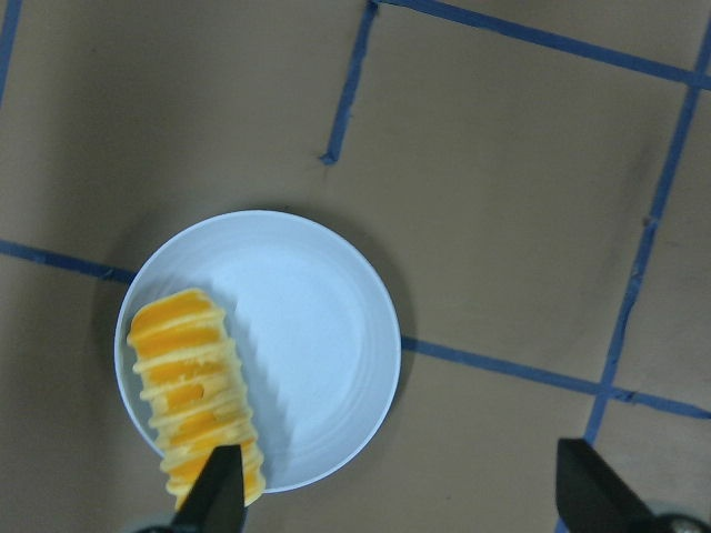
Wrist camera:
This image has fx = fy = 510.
Prompt: Sideways, where's the plate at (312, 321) compared to the fingertips (metres)? Format: JSON Positive means right.
Response: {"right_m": -0.047}

Prompt: With 0.5m more along my pointing direction, would I still be short of the plate? Format: JSON
Response: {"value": false}

